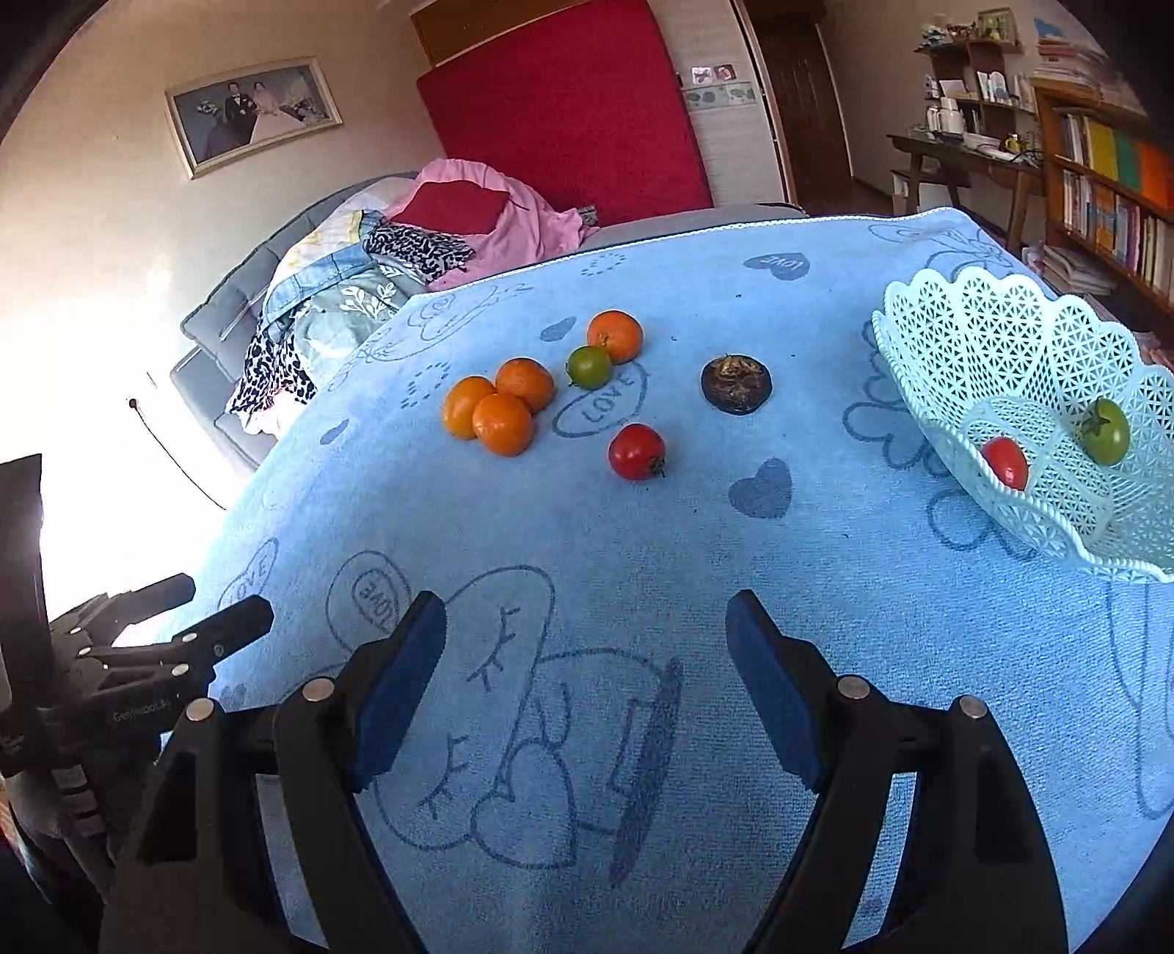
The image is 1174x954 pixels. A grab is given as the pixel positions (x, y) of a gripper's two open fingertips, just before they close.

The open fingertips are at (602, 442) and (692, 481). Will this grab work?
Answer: Yes

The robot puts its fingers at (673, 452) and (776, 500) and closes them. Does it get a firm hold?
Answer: No

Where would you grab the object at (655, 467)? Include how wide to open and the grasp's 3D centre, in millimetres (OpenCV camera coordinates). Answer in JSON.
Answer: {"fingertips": [[597, 471], [685, 454]], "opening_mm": 47, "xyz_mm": [31, -9, 232]}

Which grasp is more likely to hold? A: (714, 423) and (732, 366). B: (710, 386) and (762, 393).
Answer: A

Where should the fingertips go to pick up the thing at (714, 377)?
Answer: [[674, 382], [803, 399]]

